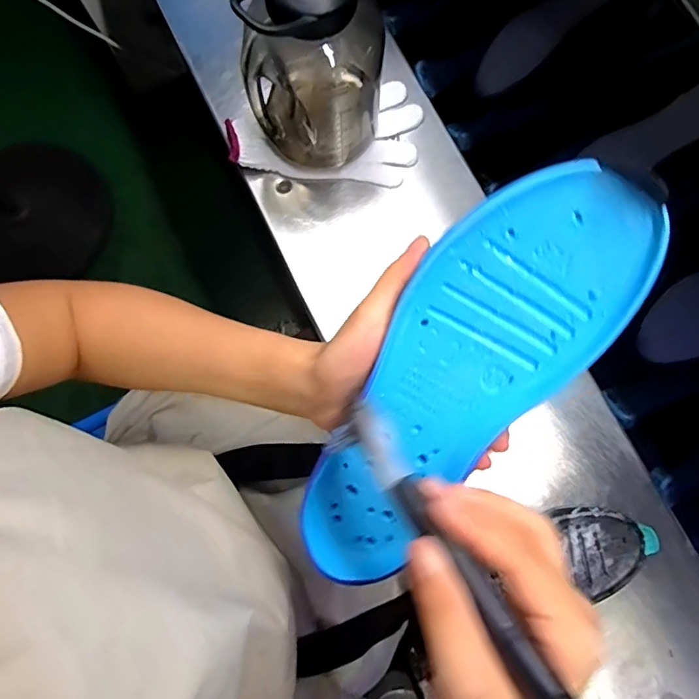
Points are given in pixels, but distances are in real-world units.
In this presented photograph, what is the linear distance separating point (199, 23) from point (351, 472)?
607 millimetres

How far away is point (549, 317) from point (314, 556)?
0.604 feet

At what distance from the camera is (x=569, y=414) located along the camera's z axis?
0.540 metres

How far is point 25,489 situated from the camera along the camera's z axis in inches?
8.46

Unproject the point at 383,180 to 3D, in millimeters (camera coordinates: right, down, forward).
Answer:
(39, -194, 593)

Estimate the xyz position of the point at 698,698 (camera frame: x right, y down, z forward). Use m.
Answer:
(0.335, 0.335, 0.496)

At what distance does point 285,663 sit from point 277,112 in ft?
1.799

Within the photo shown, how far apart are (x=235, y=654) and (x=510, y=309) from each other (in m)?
0.221

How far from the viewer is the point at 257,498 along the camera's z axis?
433 millimetres

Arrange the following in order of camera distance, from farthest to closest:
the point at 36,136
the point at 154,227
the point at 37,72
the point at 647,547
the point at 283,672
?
the point at 154,227 → the point at 36,136 → the point at 37,72 → the point at 647,547 → the point at 283,672

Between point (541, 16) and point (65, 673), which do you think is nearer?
point (65, 673)

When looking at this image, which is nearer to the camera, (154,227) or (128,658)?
(128,658)

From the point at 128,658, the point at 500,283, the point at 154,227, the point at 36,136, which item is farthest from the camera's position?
the point at 154,227

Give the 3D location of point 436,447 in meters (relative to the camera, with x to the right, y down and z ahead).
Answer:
(0.048, 0.054, 0.285)

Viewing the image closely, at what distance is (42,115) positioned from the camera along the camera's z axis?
132.2cm

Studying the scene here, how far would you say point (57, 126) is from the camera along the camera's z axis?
135.4cm

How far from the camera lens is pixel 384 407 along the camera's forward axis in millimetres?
284

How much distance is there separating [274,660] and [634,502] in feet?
1.299

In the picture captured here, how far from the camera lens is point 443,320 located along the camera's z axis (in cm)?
27.1

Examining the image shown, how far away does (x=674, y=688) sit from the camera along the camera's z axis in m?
0.495

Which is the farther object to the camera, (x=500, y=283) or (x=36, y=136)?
(x=36, y=136)

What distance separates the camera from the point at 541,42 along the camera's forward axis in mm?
632

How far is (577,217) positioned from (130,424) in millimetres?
432
